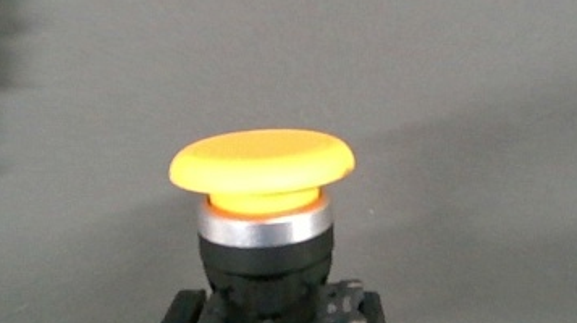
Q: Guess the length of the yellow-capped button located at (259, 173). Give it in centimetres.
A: 3.8 cm
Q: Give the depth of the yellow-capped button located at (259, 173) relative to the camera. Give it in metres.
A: 0.126 m
